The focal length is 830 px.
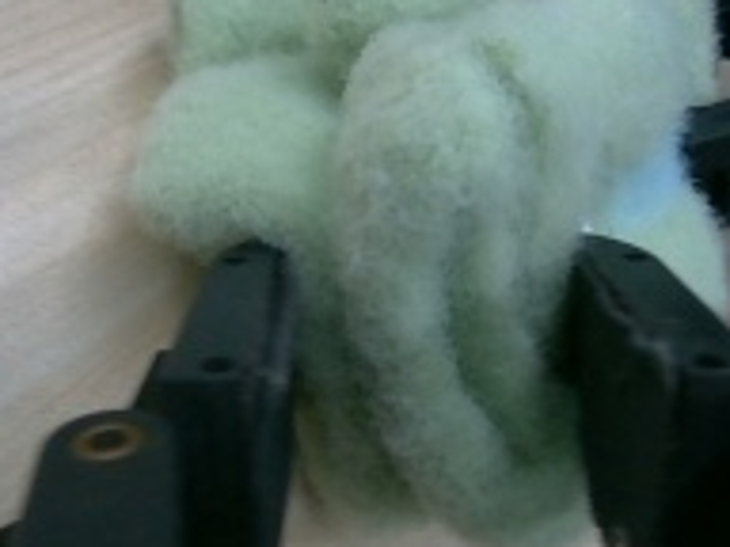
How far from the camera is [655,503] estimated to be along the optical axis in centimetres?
7.1

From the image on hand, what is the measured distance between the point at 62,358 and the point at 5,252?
0.015 m

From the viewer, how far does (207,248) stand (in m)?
0.096

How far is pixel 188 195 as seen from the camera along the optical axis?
95mm

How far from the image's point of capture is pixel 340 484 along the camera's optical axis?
3.91 inches

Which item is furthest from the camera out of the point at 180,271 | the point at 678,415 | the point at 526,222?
the point at 180,271

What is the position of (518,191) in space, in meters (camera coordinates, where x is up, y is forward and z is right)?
(0.009, 0.090, 0.017)

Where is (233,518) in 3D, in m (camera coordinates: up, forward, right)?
(-0.020, 0.070, -0.011)

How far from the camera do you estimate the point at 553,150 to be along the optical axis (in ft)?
0.320

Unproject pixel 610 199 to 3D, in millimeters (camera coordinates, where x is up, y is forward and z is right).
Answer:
(9, 101, 30)

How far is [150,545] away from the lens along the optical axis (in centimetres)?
5.4

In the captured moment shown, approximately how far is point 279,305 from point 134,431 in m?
0.022

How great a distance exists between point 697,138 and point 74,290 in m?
0.092

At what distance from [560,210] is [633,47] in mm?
38

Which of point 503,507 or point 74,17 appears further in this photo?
point 74,17

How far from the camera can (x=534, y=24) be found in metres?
0.105

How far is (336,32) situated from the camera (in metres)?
0.102

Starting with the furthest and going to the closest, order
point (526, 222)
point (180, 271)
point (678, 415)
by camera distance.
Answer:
point (180, 271)
point (526, 222)
point (678, 415)

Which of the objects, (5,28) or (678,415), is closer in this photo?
(678,415)

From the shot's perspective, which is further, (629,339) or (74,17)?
(74,17)

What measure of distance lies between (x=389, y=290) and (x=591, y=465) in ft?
0.091

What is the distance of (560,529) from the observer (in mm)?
95
